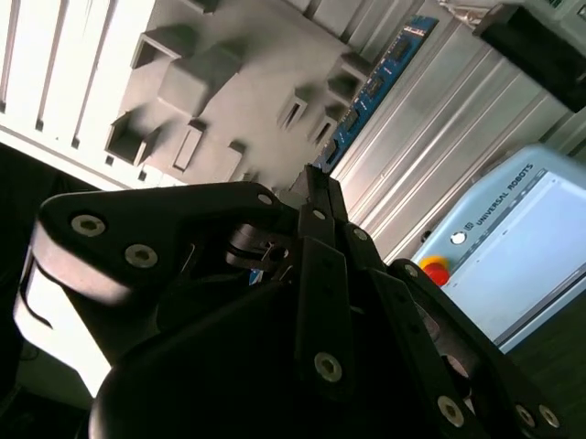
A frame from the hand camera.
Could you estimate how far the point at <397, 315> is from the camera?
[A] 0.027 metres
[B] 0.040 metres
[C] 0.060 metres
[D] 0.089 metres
[D]
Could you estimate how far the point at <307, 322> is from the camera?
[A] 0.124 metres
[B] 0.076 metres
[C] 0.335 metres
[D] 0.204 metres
[B]
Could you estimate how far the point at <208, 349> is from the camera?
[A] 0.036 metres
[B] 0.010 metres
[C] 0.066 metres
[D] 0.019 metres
[C]
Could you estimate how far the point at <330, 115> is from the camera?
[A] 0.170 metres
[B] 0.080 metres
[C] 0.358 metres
[C]
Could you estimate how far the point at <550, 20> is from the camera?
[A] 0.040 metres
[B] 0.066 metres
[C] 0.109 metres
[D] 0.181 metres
[D]
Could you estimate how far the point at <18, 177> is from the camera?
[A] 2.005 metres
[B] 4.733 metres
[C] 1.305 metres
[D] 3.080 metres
[C]
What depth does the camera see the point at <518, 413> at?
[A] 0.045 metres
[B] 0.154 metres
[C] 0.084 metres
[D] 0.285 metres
[C]
